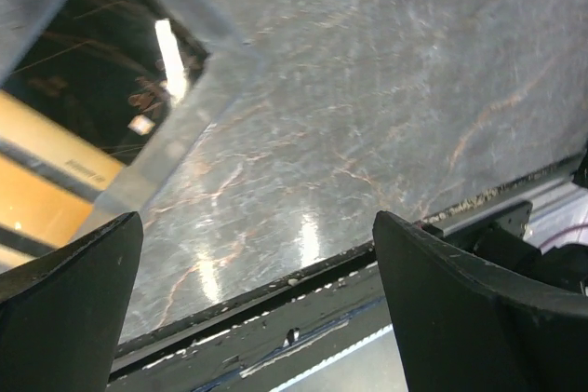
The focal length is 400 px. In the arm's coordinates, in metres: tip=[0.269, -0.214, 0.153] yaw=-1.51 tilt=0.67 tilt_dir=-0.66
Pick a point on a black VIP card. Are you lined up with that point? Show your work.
Black VIP card: at (109, 59)
Where the gripper would land if lowered straight down: (164, 129)
Offset right in the picture ~ -0.027 m
Offset up in the picture ~ 0.045 m
Picture right, in the arm's axes = (cos(yaw), sin(yaw)) = (cos(-1.51), sin(-1.51)) = (0.061, -0.998)
Picture up, in the arm's axes = (-sin(yaw), cos(yaw)) = (0.998, 0.061)
Move = offset right * picture right + offset up * picture up = -0.027 * (0.061, -0.998) + 0.045 * (0.998, 0.061) = (0.043, 0.030) m
New position = tip + move = (0.269, -0.214) + (0.043, 0.030) = (0.312, -0.184) m
Distance to move = sqrt(0.043**2 + 0.030**2) = 0.052 m
Lined up (within 0.02 m)? 0.052 >= 0.02, so no
